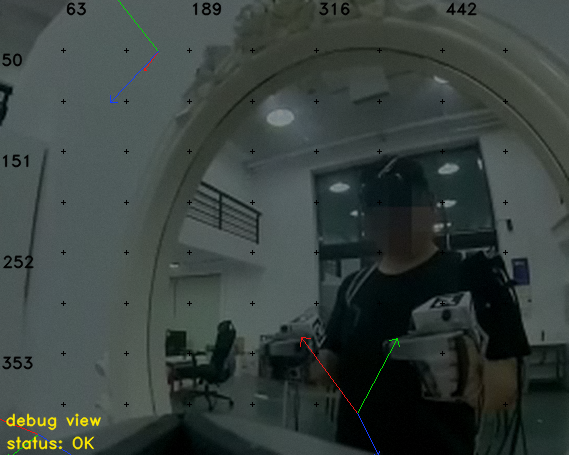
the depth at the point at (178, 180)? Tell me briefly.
Somewhere near 38.3 cm.

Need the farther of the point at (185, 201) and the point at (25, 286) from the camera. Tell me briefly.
The point at (25, 286), I'd say.

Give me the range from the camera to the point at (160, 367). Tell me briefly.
The camera is 36.1 cm from the point at (160, 367).

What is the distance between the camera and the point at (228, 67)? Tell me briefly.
Its depth is about 34.7 cm.

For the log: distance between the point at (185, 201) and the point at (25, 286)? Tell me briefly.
I get 88.9 cm.

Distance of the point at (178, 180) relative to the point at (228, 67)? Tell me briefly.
Somewhere around 15.1 cm.

